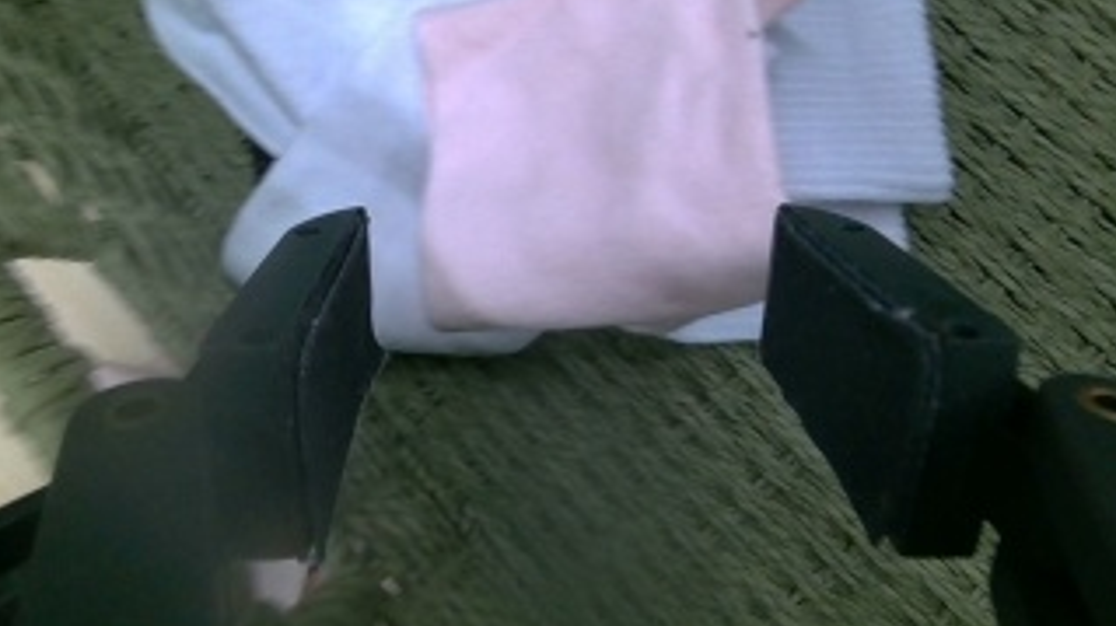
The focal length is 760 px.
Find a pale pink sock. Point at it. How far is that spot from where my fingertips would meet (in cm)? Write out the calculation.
Where the fingertips would meet: at (562, 260), depth: about 11.2 cm
Pale pink sock: at (603, 183), depth: about 15.5 cm
Ahead = object depth - fingertip depth = 15.5 - 11.2 = 4.3 cm
Right of the fingertips: about 1.2 cm
Down from the fingertips: about -1.3 cm
Total distance = sqrt(ahead^2 + right^2 + down^2) = sqrt(4.3^2 + 1.2^2 + (-1.3)^2) = 4.6 cm
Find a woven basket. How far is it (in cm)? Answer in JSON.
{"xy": [592, 491], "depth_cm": 20.6}
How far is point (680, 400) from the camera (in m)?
0.204
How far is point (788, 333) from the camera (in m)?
0.095
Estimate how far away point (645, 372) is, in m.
0.206
